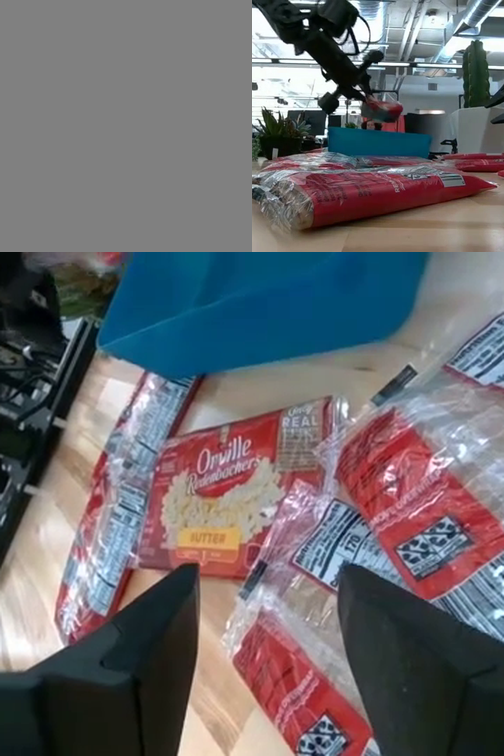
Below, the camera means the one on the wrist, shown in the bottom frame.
required lateral move for the face-up bag at (216, 504): Left.
the face-up bag at (216, 504) range from camera: 11.1 inches.
